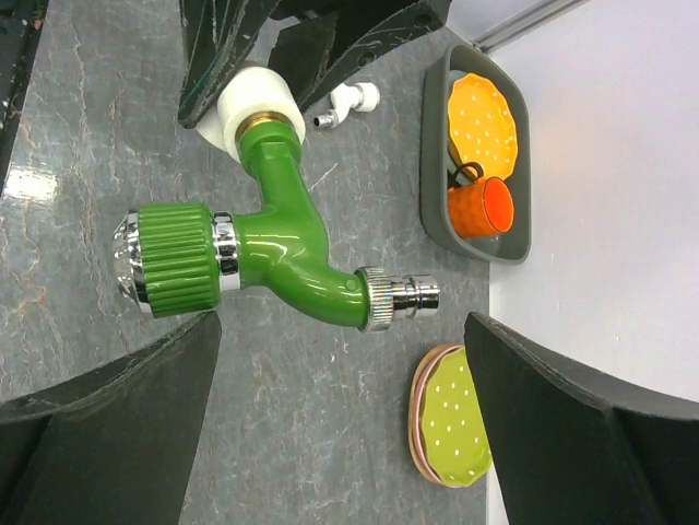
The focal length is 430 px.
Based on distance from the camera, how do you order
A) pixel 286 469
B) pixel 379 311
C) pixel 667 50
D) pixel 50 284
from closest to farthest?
1. pixel 379 311
2. pixel 50 284
3. pixel 286 469
4. pixel 667 50

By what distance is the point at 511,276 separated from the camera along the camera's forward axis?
78.7cm

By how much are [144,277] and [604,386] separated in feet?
0.406

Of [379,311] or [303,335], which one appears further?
[303,335]

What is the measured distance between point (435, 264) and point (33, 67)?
54.6cm

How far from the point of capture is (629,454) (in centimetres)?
6.3

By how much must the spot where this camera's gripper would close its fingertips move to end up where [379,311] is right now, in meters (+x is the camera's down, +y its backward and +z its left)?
(-0.004, -0.002, -0.013)

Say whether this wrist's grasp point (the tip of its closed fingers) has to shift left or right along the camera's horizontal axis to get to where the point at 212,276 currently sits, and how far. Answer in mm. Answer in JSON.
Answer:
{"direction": "left", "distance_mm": 42}

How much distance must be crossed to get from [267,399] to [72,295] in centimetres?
21.9

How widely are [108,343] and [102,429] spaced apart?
343 mm

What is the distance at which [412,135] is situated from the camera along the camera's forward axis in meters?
0.679

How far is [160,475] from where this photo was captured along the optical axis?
0.102 m

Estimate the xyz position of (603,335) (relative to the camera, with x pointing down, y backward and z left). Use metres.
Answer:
(0.111, -0.653, -0.394)

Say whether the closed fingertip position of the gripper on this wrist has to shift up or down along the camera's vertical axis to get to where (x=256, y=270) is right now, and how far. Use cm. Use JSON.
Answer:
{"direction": "up", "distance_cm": 1.8}

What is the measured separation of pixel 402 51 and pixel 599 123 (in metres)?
0.354

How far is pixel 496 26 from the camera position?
864 mm

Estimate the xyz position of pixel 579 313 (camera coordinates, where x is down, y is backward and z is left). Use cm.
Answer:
(8.1, -68.5, -37.4)

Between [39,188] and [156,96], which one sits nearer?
[39,188]

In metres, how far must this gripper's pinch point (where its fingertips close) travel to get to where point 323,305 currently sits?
0.009

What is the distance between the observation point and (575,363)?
9.6cm

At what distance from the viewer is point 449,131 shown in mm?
696

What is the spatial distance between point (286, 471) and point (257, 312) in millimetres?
181

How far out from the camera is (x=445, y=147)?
2.069ft

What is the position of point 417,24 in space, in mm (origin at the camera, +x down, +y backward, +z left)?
(-110, -196, -32)

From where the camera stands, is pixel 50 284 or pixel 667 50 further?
pixel 667 50

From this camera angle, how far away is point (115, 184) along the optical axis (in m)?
0.392

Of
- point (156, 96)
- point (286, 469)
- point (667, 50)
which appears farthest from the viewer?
point (667, 50)
